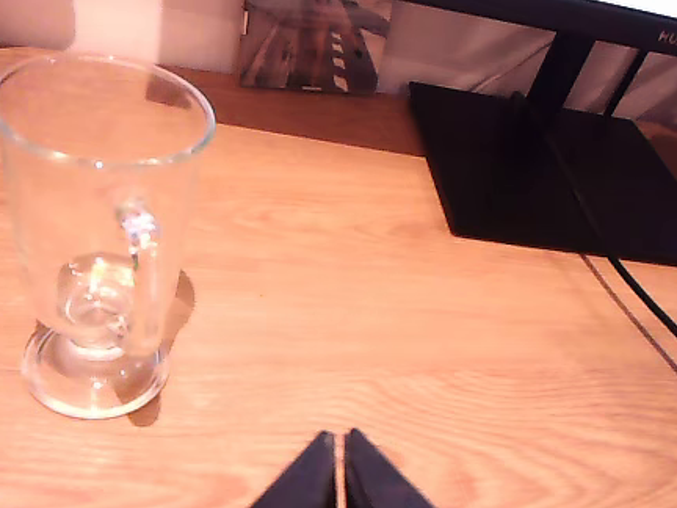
Q1. How far is pixel <129, 2> from where the picture was taken, in cm? A rough figure will do.
A1. 47

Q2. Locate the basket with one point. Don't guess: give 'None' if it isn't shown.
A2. None

Q3. For this image, determine the depth of the cup. [cm] A rough figure will do. Don't guess: give 'None' if it isn't shown.
A3. 20

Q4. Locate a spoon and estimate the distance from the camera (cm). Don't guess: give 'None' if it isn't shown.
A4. None

